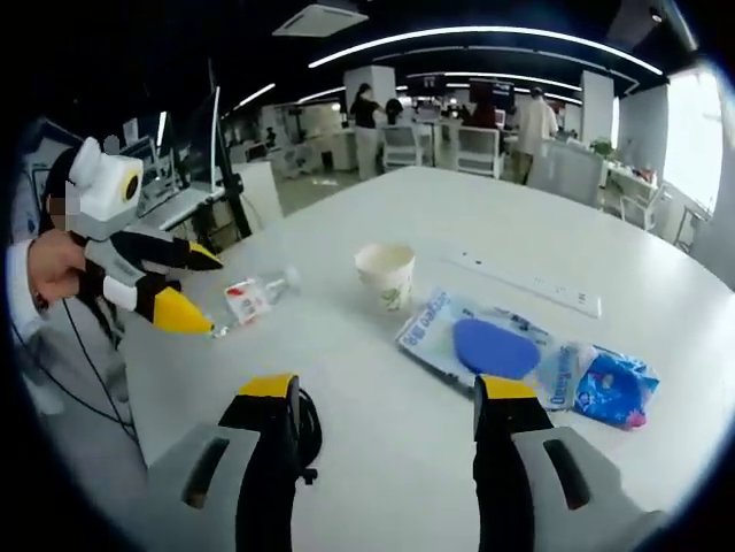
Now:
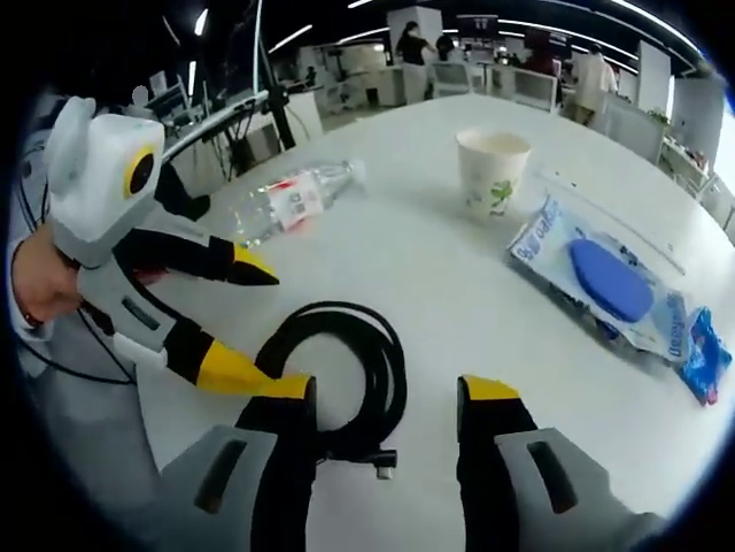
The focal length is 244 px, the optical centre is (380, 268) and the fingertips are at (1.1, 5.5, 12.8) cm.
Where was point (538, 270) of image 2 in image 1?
[419, 355]
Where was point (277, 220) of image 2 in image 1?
[235, 317]
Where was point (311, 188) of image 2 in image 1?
[258, 295]
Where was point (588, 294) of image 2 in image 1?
[465, 367]
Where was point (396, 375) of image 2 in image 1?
[314, 420]
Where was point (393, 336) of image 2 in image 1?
[308, 398]
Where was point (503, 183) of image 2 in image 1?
[390, 291]
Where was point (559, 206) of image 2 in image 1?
[448, 295]
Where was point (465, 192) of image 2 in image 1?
[367, 296]
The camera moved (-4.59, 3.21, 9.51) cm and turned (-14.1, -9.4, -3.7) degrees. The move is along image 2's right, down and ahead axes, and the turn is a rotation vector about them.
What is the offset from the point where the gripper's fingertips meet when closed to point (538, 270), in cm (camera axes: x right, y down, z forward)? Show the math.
Match in image 1: (419, 355)
Lens distortion: too large to triangulate
Estimated depth ≈ 16.7 cm
Right of the camera ≈ 12.7 cm
Down from the camera ≈ 0.2 cm
From the fingertips = (right, down, depth) - fingertips = (12.7, 0.2, 16.7) - (1.1, 5.5, 12.8) = (11.6, -5.3, 3.9) cm
If I closed now, would that point be between the fingertips? no
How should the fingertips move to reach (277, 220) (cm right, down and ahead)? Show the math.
Match in image 1: (235, 317)
Lens distortion: too large to triangulate
Estimated depth ≈ 23.6 cm
Right of the camera ≈ -10.8 cm
Down from the camera ≈ -5.1 cm
From the fingertips = (right, down, depth) - fingertips = (-10.8, -5.1, 23.6) - (1.1, 5.5, 12.8) = (-11.9, -10.6, 10.8) cm
If I closed now, would that point be between the fingertips? no
